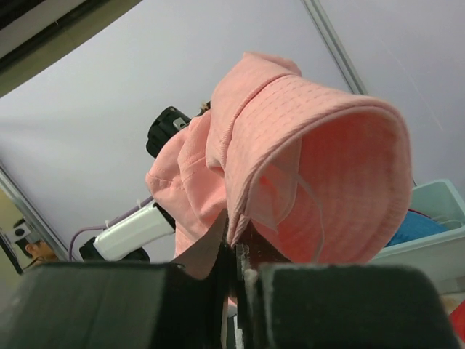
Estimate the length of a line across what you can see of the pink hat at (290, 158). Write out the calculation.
Actual span ≈ 15.8 cm
Opposite edges: (162, 149), (410, 167)
Span in pixels = √((410 - 162)² + (167 - 149)²) = 249 px
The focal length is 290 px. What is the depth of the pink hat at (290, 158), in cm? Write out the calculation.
Depth = focal length × actual span / span in pixels = 290 × 15.8 / 249 = 18.4 cm
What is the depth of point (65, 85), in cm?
85.1
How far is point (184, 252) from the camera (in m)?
0.090
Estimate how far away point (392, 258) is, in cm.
52.9
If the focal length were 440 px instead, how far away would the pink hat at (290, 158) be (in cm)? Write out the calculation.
Depth = focal length × actual span / span in pixels = 440 × 15.8 / 249 = 27.9 cm
